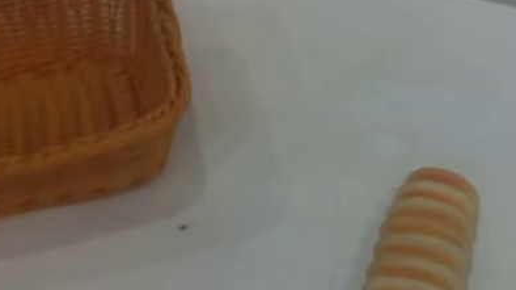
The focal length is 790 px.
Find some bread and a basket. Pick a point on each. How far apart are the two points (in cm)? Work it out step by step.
Bread: pixel (422, 265), depth ≈ 50.5 cm
Basket: pixel (59, 167), depth ≈ 49.9 cm
Difference across the image ≈ 23.5 cm
Depth difference = 50.5 - 49.9 = 0.6 cm
Straight-line distance = √(difference across the image² + depth difference²) = √(23.5² + 0.6²) = 23.5 cm
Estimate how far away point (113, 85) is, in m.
0.621
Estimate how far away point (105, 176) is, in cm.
53.6
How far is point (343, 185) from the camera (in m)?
0.594
